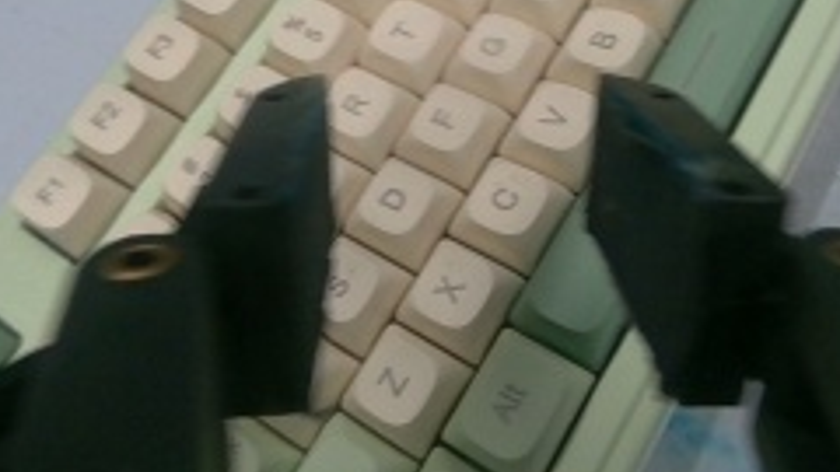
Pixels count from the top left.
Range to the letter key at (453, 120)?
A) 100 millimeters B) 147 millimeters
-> B
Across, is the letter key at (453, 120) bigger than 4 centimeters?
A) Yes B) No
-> B
